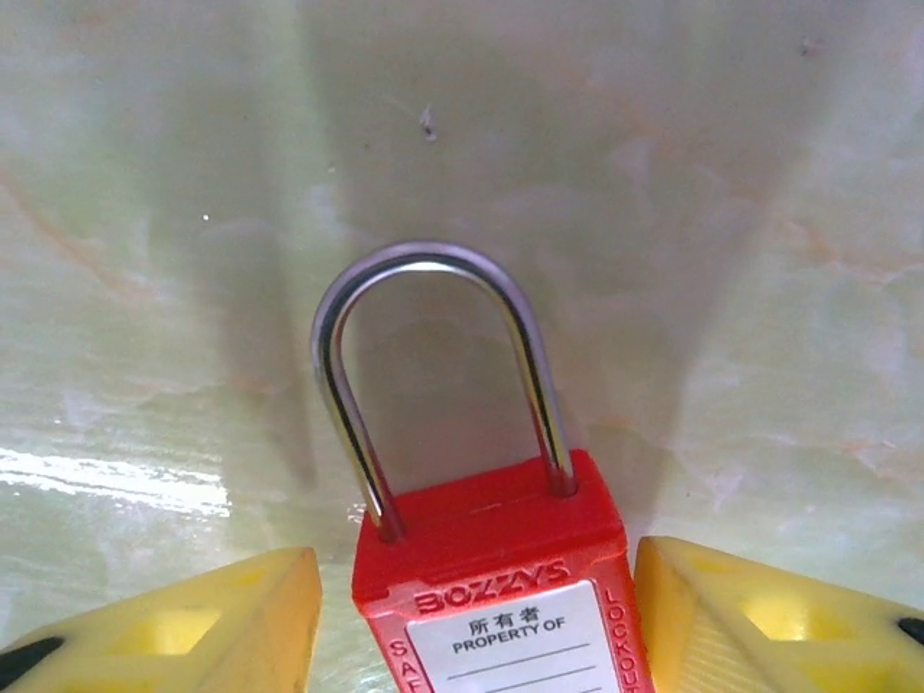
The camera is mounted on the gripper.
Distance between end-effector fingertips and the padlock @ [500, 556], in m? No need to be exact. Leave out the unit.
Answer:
0.02
